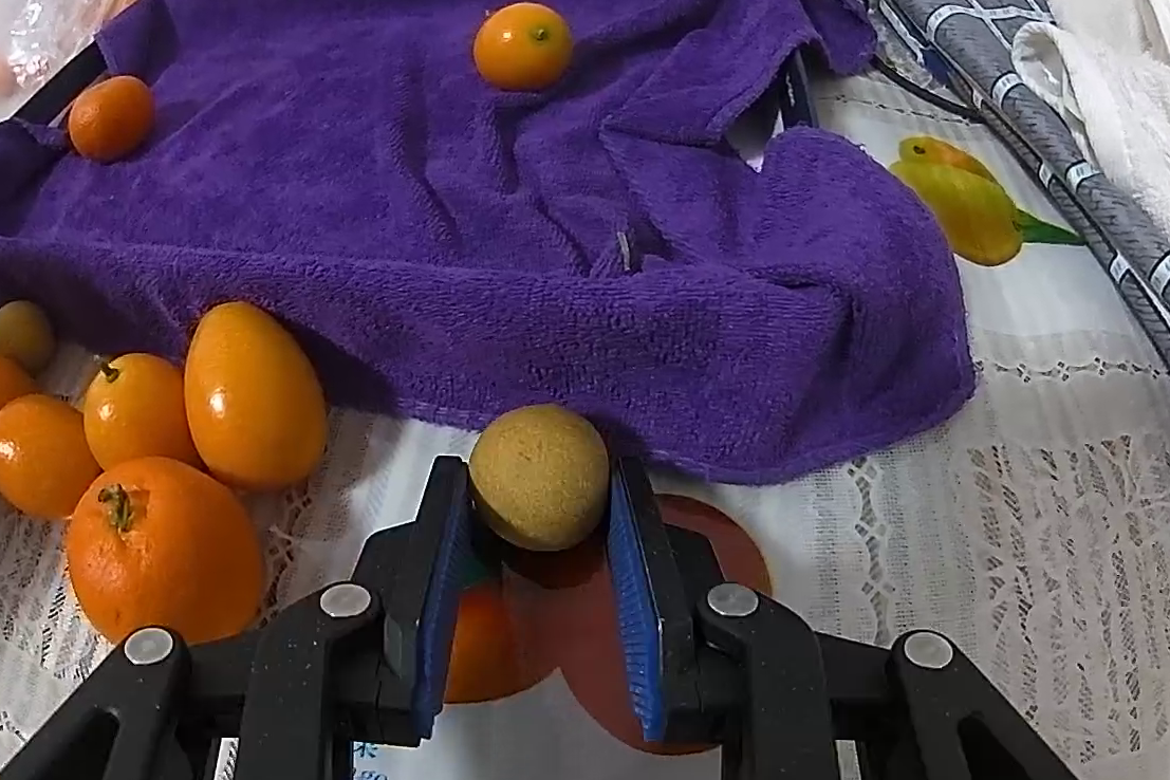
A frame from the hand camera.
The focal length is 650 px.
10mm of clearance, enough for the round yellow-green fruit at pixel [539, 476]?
no
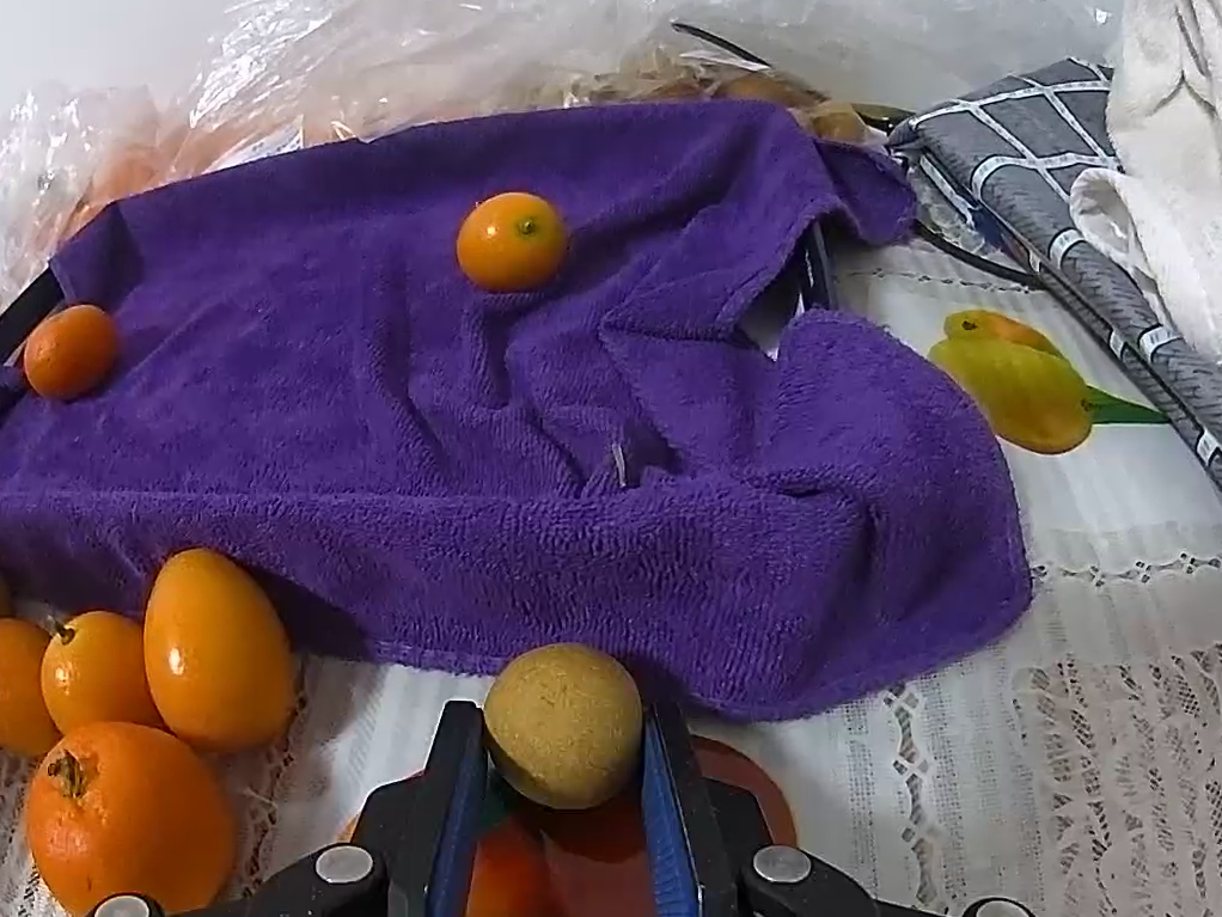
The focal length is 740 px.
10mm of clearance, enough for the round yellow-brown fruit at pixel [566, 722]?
no
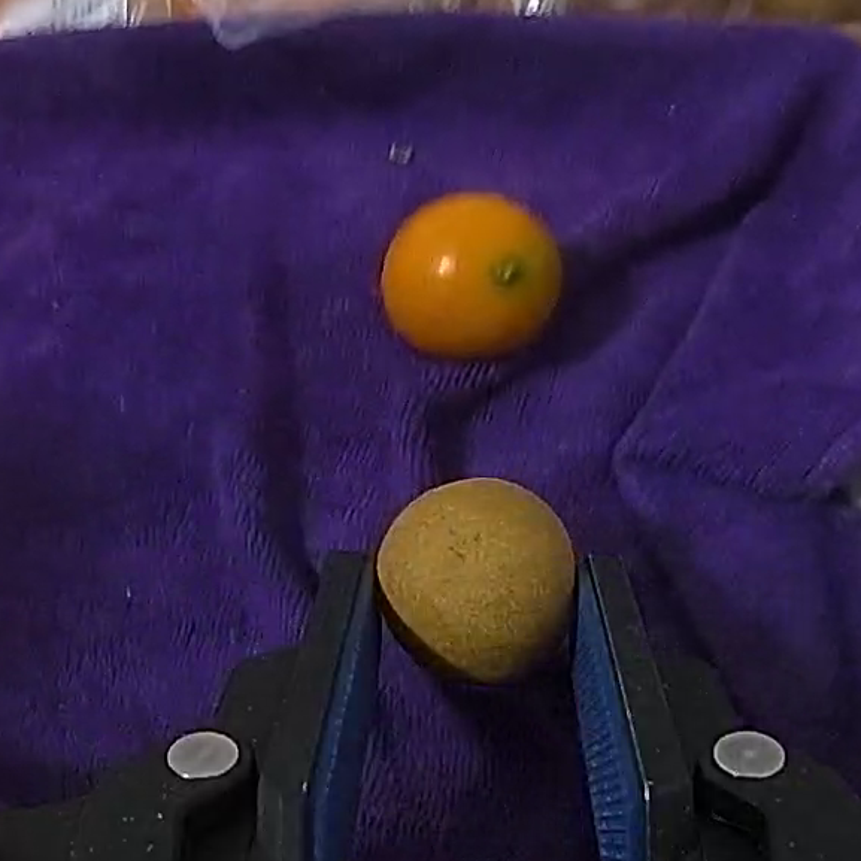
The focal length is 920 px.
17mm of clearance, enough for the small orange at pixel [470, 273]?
no
